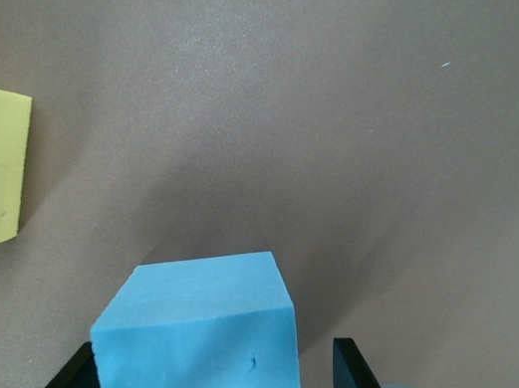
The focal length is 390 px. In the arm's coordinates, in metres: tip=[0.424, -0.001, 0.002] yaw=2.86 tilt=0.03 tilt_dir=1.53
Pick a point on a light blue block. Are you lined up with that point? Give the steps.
Light blue block: at (195, 348)
Spot straight below the gripper: (219, 346)
Error right in the picture ≈ -0.004 m
Error up in the picture ≈ 0.026 m
Picture right, in the arm's axes = (cos(yaw), sin(yaw)) = (cos(2.86), sin(2.86)) = (-0.961, 0.278)
Picture up, in the arm's axes = (-sin(yaw), cos(yaw)) = (-0.278, -0.961)
Move = error right · picture right + error up · picture up = -0.004 · (-0.961, 0.278) + 0.026 · (-0.278, -0.961) = (-0.003, -0.026) m
Target = tip + move = (0.424, -0.001) + (-0.003, -0.026) = (0.421, -0.027) m
Distance to move = √((-0.003)² + (-0.026)²) = 0.026 m
Lined up (within 0.02 m)? 0.026 ≥ 0.02, so no
